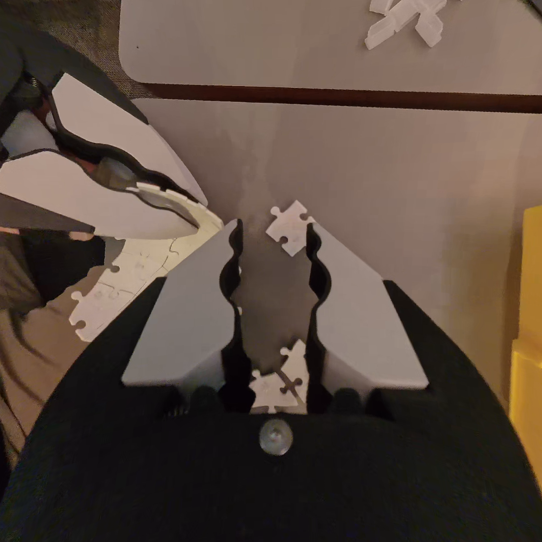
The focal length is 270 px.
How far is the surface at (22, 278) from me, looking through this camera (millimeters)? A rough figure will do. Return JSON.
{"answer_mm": 430}
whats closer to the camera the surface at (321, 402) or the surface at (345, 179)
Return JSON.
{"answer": "surface at (345, 179)"}
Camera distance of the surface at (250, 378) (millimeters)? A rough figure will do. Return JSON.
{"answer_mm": 205}
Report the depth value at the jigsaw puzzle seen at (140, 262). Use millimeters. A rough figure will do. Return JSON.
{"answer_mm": 193}
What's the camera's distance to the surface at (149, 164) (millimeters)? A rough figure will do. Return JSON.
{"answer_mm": 149}
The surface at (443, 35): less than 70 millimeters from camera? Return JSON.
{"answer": false}
